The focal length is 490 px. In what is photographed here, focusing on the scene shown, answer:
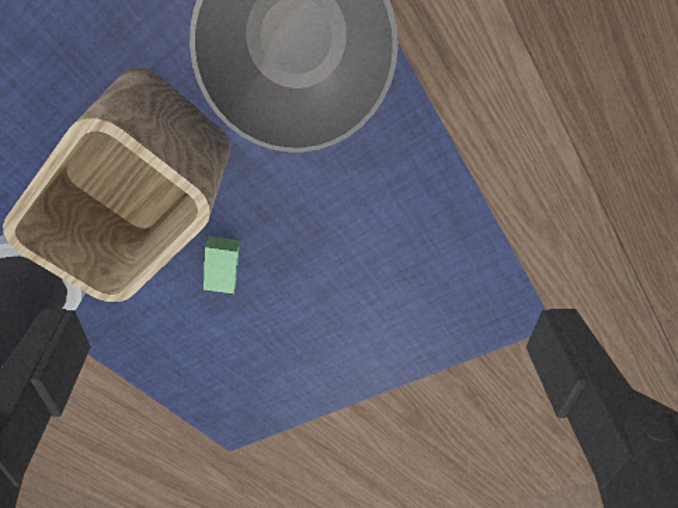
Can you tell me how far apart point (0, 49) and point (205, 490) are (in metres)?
0.615

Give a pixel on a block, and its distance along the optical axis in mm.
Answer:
(221, 264), 415 mm

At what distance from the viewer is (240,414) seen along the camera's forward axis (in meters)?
0.578

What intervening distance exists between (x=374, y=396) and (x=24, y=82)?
1.472 feet

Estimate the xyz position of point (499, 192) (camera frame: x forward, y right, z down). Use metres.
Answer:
(0.401, 0.126, -0.048)

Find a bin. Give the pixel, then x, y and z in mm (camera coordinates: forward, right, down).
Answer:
(117,192), at (384, -179, -49)

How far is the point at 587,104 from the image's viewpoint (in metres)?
1.225

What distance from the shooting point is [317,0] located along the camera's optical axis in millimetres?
307

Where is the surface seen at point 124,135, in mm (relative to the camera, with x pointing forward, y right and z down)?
(267, -120, -66)

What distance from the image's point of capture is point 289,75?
13.11 inches

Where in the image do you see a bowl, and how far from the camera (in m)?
(294, 41), 0.320 m

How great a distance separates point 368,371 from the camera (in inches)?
20.94

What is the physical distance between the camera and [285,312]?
1.557 feet

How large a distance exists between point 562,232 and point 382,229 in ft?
0.493

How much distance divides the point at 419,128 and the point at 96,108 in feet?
0.712

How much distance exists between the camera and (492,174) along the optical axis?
0.391 metres

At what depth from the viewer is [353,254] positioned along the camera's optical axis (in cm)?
43.3
